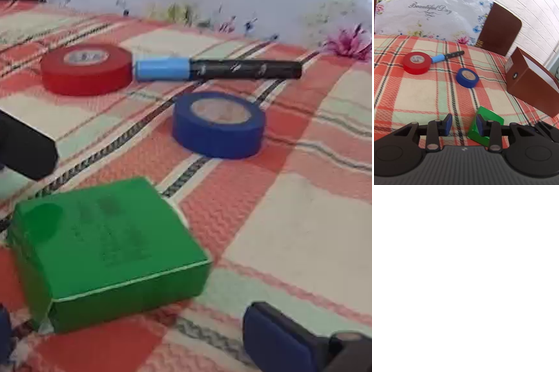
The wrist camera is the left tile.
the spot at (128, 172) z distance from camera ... 24.3cm
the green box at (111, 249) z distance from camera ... 16.3cm
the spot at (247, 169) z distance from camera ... 25.6cm
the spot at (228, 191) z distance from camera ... 23.7cm
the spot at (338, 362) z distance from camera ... 8.4cm
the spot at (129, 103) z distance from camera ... 31.5cm
